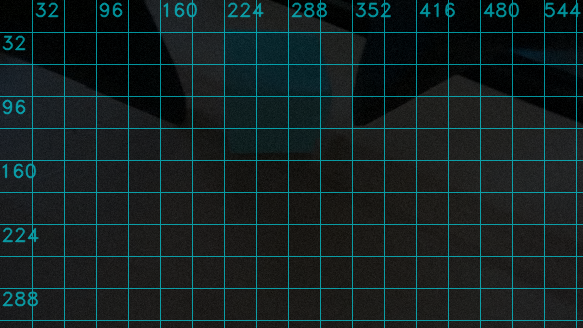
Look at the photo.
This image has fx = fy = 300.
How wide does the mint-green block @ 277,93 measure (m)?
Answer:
0.030 m.
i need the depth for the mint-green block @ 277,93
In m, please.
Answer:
0.081 m.
